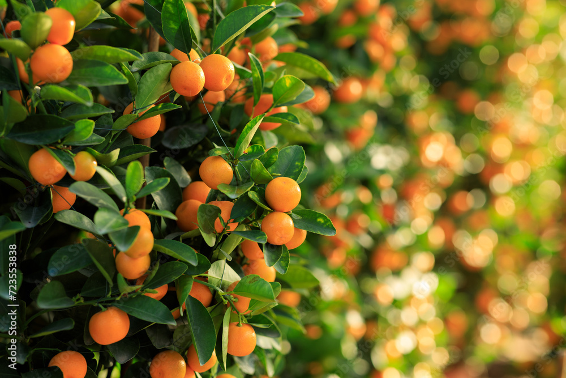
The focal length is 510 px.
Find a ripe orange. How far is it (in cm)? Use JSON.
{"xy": [51, 63], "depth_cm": 42.5}
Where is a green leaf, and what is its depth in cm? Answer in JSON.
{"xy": [106, 54], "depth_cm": 46.7}
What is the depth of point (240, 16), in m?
0.528
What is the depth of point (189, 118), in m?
0.624
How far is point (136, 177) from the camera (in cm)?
44.7
